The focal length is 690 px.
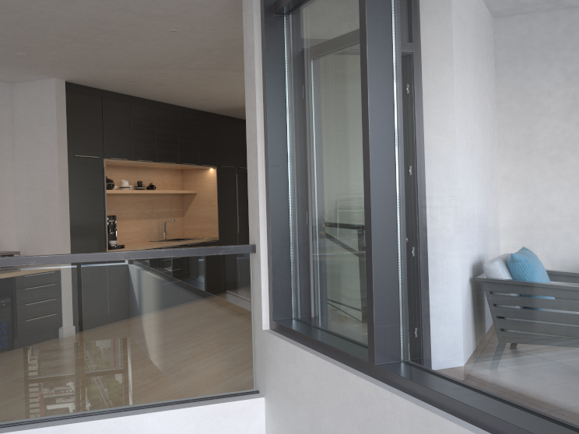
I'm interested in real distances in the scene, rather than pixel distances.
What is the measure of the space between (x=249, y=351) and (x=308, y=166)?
1.20 meters

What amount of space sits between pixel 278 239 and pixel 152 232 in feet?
19.6

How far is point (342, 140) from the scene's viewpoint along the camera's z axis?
11.1 feet

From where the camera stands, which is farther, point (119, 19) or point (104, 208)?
point (104, 208)

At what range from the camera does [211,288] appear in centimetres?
406

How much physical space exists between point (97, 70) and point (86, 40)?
4.19 ft

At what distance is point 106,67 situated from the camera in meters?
6.65

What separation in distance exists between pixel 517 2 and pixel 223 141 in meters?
8.43

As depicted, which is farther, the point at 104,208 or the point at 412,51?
the point at 104,208

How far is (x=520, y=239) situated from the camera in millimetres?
2223

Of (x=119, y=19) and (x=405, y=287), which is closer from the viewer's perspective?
(x=405, y=287)

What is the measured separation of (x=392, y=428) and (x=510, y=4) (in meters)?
1.61

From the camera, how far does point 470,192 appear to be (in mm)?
2455

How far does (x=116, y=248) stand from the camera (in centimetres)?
805

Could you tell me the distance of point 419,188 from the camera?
2.76 metres

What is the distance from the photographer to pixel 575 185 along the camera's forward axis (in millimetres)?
1995

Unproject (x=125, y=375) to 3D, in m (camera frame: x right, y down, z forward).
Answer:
(-0.92, 0.89, 3.88)

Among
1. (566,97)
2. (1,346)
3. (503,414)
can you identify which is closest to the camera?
(566,97)

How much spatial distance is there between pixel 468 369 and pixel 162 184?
312 inches

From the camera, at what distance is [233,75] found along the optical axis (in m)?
7.25

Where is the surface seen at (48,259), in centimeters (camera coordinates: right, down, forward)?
(-130, 23, 370)

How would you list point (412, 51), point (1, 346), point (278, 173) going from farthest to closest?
1. point (278, 173)
2. point (1, 346)
3. point (412, 51)

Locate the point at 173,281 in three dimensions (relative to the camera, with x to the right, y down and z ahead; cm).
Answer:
(-67, 37, 398)
